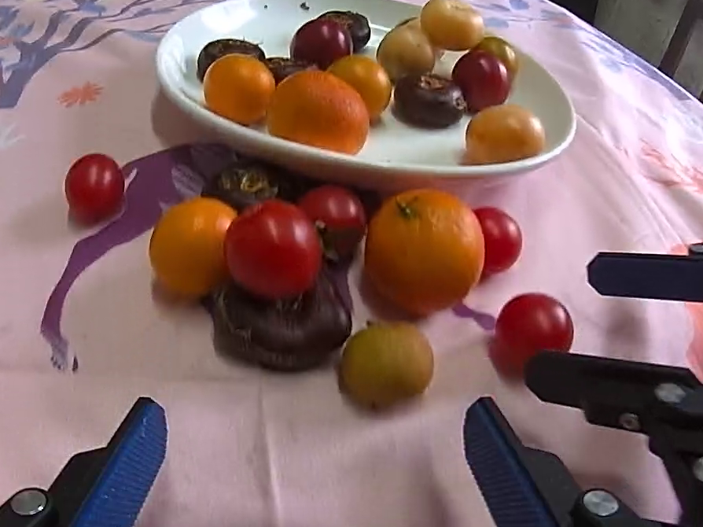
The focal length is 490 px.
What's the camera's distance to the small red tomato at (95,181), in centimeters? 19.4 centimeters
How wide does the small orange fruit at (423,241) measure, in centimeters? 4.4 centimeters
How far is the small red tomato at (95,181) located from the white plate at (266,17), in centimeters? 22.0 centimeters
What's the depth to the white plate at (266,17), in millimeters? 333 millimeters
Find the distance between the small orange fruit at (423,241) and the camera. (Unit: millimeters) 161 millimeters
